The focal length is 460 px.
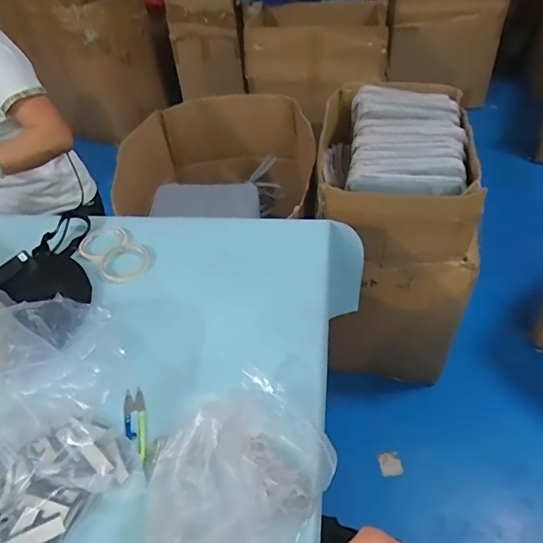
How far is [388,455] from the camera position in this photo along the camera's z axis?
1311mm

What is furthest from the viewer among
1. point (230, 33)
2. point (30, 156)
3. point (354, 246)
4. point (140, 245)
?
point (230, 33)

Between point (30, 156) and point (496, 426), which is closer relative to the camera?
point (30, 156)

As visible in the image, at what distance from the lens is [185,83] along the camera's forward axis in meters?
2.593

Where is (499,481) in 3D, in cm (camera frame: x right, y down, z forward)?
(61.9, 57.0, 125.7)

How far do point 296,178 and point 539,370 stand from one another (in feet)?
3.189

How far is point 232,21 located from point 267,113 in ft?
3.046

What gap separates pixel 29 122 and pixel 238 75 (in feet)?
5.437

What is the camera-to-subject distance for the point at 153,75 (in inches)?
94.49

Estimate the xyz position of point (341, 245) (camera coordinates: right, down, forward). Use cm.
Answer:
(15.1, -5.6, 99.2)

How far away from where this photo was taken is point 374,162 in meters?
1.200

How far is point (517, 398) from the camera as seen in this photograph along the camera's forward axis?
1.363 meters

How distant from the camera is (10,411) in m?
0.532

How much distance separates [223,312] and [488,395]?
40.13 inches

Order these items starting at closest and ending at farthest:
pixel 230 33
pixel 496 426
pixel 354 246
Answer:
1. pixel 354 246
2. pixel 496 426
3. pixel 230 33

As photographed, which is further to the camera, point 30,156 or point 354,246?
point 30,156

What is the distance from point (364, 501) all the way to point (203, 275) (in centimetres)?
86.5

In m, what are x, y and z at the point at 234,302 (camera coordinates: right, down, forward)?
(-0.059, 0.049, 0.741)

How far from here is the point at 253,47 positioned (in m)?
1.768

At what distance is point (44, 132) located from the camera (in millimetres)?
1084

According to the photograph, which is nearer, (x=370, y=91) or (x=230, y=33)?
(x=370, y=91)

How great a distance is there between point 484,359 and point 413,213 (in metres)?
0.631

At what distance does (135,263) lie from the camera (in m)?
0.838
